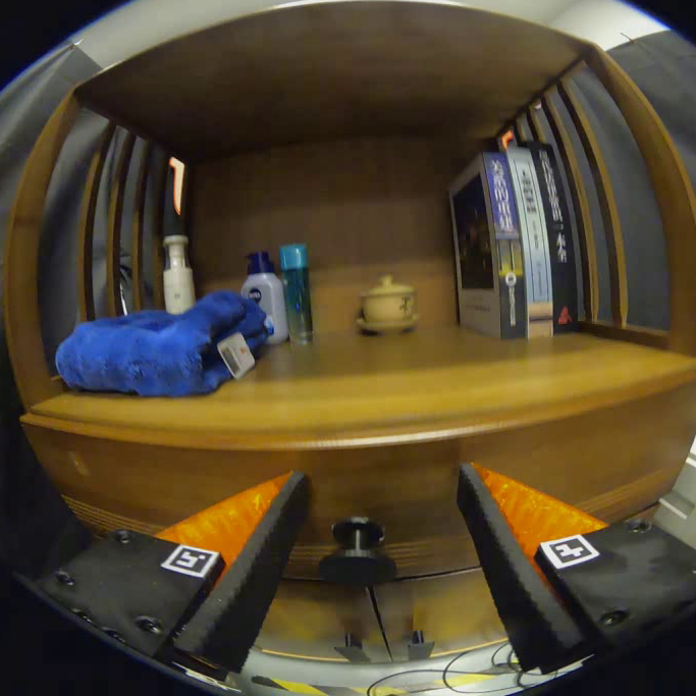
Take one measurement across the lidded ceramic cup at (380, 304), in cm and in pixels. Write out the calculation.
Real span: about 7.8 cm
Edge pixels: (360, 307), (416, 301)
Apparent span = sqrt((416 - 360)^2 + (307 - 301)^2) = 56 px
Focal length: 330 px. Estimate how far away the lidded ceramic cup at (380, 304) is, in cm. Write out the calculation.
Distance from the camera = focal length * real span / apparent span = 330 * 7.8 / 56 = 46.0 cm
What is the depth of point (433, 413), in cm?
17.0
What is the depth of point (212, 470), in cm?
15.1
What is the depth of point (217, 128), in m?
0.36
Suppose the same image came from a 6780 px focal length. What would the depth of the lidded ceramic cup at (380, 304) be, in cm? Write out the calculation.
Distance from the camera = focal length * real span / apparent span = 6780 * 7.8 / 56 = 944.4 cm
